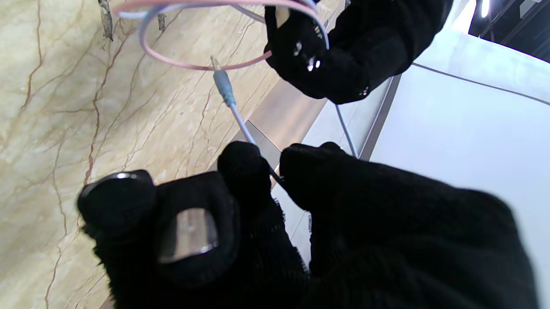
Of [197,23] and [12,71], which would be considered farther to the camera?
[197,23]

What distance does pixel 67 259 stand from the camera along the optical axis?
0.863 feet

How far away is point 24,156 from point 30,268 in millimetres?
127

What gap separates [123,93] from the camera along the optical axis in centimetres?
23.0

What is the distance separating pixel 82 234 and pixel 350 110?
654 mm

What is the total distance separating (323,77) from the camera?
0.106 meters

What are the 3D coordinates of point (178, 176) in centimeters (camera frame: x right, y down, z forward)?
(-16.3, 3.8, 40.3)

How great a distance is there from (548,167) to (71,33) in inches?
42.26

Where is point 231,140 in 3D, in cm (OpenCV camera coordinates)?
(-9.8, -3.2, 54.2)

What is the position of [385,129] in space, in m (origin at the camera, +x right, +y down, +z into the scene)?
(0.312, -0.071, 0.679)

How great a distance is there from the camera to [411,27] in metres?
0.117

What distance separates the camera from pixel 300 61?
0.100 meters

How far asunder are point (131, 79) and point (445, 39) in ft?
3.967

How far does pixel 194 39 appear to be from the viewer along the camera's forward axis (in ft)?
0.931

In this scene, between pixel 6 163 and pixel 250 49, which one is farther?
pixel 250 49

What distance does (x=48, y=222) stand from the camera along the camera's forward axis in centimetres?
22.1

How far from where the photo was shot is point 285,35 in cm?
9.9

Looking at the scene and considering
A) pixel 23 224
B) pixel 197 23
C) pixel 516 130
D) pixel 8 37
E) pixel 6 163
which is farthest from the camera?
pixel 516 130

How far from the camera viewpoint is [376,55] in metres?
0.114

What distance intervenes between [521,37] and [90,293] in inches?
220.33

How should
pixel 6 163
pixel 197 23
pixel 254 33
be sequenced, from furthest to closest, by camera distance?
pixel 254 33 > pixel 197 23 > pixel 6 163

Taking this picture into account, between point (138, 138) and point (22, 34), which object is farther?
point (138, 138)

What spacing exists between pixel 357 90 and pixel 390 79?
0.808 meters
